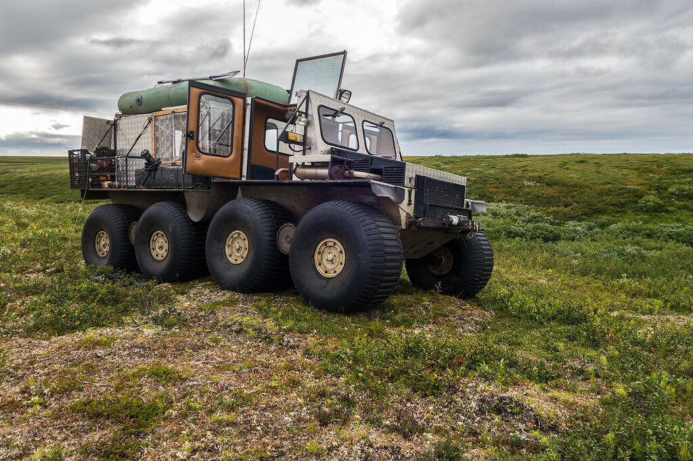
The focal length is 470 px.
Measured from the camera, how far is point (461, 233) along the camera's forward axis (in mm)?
7145

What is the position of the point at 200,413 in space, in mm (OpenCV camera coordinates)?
(-1095, 1374, 3492)

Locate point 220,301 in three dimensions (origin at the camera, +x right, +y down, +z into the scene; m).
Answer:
(-1.75, 1.00, 6.50)

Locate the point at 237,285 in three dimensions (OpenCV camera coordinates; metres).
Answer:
(-1.60, 0.81, 6.86)

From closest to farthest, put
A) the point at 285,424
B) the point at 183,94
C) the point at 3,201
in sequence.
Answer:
1. the point at 285,424
2. the point at 183,94
3. the point at 3,201

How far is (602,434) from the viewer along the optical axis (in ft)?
11.1

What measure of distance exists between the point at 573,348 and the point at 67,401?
5039 mm

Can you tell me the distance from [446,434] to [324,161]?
3885 millimetres

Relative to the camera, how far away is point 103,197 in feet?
33.0

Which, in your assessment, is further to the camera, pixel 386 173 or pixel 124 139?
pixel 124 139

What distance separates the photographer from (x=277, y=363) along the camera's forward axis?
4.47 metres

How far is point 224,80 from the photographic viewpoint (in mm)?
8477

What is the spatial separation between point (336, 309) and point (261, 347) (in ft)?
3.91

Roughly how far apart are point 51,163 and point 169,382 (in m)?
60.4

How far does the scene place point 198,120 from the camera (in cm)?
747

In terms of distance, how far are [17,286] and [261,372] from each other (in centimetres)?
490

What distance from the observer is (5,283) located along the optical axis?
23.4ft

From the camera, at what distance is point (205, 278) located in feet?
26.8

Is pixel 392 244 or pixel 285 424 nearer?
pixel 285 424

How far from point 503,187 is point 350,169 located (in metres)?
19.2

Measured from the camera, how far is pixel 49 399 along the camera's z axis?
3.60 metres

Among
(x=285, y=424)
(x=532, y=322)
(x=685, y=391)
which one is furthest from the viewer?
(x=532, y=322)
